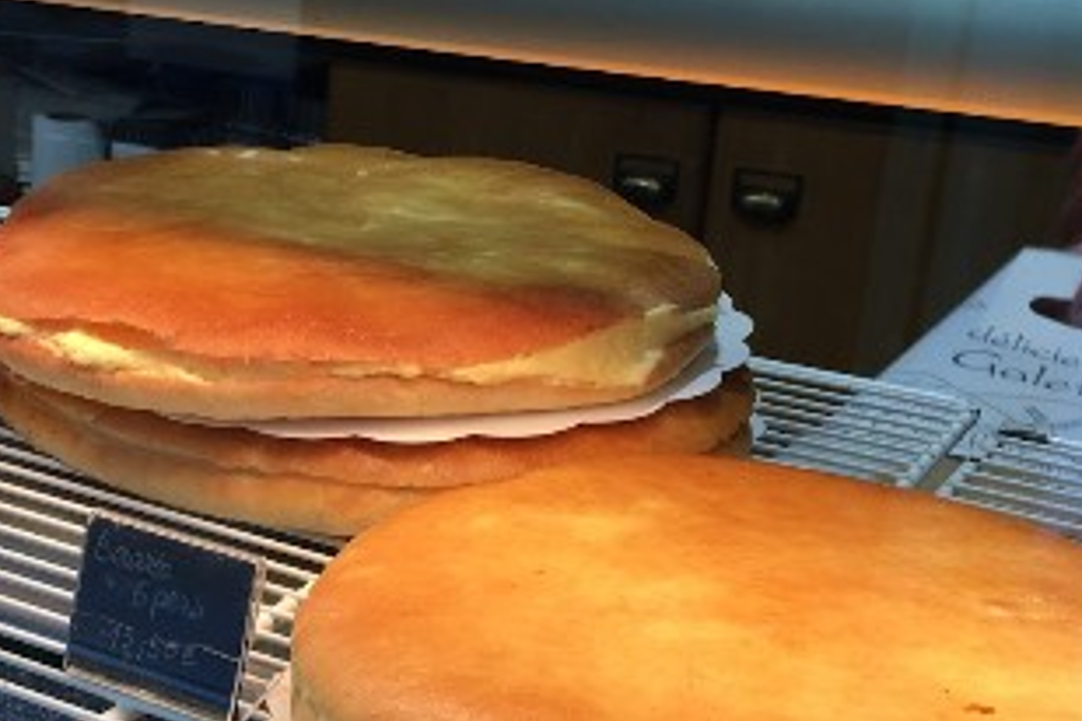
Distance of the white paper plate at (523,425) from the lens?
roughly 87.4 centimetres

